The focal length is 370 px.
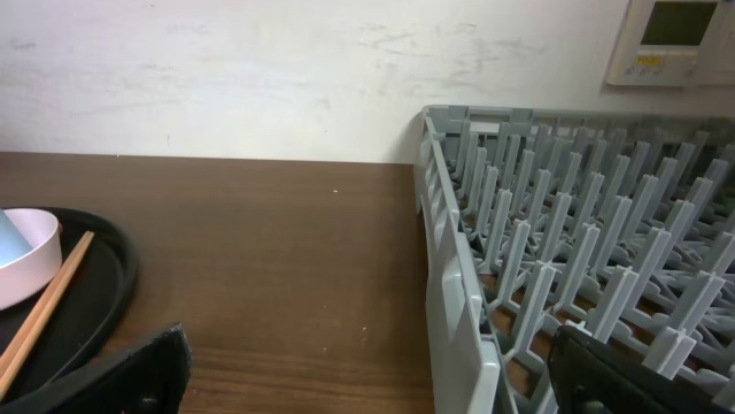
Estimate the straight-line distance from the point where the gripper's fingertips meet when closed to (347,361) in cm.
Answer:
21.0

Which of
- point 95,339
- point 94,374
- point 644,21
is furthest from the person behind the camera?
point 644,21

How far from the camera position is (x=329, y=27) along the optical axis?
0.53m

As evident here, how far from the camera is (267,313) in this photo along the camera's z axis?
33.0 centimetres

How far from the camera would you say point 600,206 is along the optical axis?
45.3cm

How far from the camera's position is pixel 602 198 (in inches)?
17.94

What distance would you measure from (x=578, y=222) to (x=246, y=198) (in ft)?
1.36

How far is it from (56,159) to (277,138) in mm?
375

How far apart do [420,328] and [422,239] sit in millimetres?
136

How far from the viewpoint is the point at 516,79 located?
54.9 cm

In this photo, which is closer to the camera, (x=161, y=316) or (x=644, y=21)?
(x=161, y=316)

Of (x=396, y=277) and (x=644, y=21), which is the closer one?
(x=396, y=277)

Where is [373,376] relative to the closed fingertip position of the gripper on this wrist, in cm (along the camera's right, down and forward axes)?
(0.7, 9.2, 18.1)

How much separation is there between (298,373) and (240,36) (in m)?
0.47

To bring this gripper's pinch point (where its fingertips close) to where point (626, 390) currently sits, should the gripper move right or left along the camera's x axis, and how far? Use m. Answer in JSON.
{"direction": "right", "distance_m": 0.049}

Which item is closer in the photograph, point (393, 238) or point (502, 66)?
point (393, 238)

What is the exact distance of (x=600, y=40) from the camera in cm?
51.6

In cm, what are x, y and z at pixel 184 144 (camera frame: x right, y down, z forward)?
(-30.5, -10.4, 62.9)

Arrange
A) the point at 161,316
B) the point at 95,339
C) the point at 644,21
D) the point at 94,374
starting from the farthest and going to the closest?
the point at 644,21, the point at 161,316, the point at 95,339, the point at 94,374

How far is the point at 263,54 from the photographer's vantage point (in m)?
0.55

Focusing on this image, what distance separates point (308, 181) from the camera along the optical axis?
0.57 meters

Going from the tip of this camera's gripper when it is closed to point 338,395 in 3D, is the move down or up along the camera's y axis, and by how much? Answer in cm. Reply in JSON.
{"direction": "down", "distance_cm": 9.9}

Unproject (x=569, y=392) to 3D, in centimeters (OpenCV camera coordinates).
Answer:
(4.8, 4.4, 8.6)

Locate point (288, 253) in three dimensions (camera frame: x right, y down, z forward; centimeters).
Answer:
(-8.3, 5.2, 40.9)

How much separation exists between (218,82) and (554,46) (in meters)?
0.50

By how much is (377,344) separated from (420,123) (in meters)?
0.39

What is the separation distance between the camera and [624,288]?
24.2 cm
